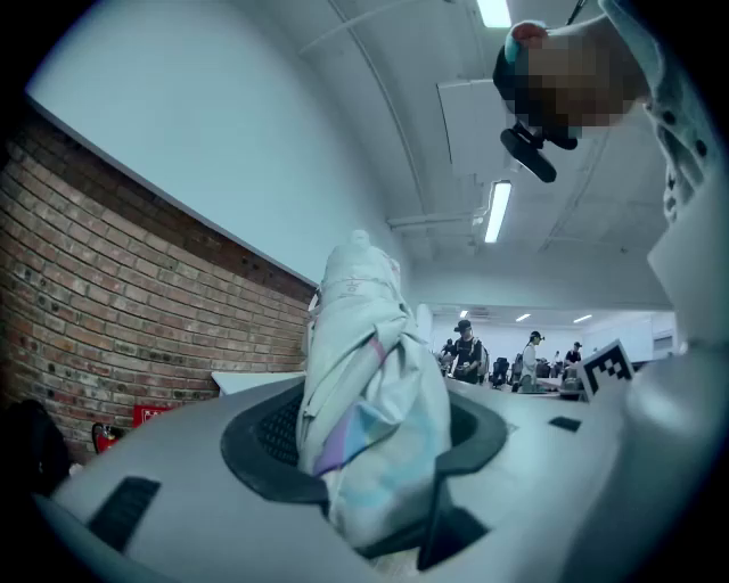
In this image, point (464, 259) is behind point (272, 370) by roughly 2.43 meters.
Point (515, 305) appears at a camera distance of 2.91 meters.
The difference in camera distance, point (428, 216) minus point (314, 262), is 0.98 meters.
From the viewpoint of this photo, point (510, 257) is 3.02 meters away.
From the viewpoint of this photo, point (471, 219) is 1.96 meters away.
